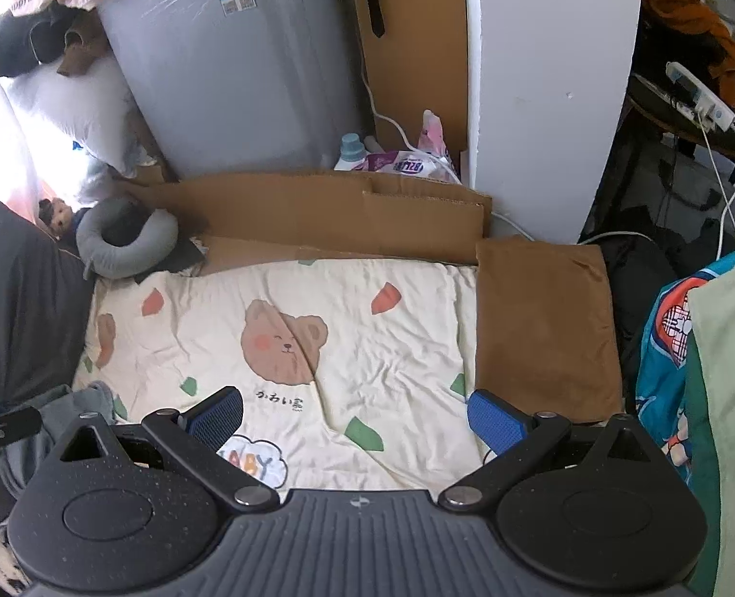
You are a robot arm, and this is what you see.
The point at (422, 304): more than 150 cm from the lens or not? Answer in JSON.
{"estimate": false}
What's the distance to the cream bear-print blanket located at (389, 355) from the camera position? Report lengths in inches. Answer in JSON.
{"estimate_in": 26.0}
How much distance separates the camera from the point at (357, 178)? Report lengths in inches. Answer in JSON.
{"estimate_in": 25.9}
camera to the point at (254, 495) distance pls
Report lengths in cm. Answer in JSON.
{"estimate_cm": 5.5}
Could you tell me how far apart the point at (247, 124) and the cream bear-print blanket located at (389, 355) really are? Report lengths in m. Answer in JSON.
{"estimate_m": 0.556}
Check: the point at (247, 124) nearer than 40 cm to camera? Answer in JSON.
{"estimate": false}
